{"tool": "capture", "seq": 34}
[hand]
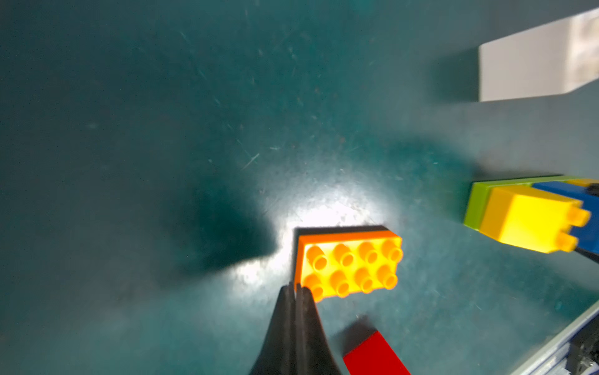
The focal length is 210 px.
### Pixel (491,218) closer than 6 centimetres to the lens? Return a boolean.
False

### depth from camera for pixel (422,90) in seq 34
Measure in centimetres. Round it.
~12 centimetres

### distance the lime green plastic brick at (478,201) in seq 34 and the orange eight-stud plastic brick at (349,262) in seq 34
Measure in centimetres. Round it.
~11 centimetres

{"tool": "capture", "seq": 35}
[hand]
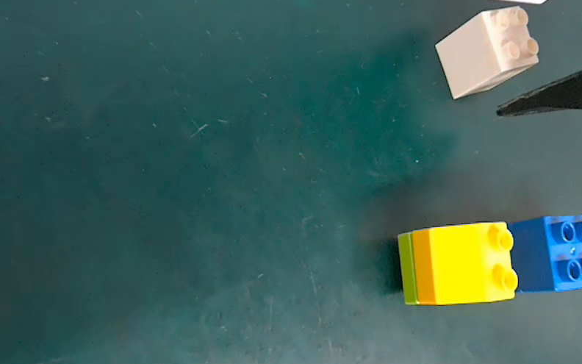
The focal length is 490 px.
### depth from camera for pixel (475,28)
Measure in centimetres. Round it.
~26 centimetres

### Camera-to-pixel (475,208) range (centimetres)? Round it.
~27 centimetres

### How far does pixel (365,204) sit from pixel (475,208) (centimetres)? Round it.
~7 centimetres

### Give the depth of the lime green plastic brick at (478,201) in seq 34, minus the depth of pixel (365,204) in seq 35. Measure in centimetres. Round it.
-10 centimetres

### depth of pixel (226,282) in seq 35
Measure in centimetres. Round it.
~21 centimetres

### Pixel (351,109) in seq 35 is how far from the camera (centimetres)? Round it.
~25 centimetres

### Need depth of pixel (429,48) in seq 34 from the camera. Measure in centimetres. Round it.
~12 centimetres

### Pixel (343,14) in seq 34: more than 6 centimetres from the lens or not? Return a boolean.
True

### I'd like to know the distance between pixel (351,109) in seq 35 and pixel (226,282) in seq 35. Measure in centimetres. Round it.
~10 centimetres

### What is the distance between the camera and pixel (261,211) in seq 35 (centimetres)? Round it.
~22 centimetres

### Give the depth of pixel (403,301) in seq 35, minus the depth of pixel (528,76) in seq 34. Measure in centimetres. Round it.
12 centimetres

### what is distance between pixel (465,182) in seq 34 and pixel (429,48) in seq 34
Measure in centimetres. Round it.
~9 centimetres

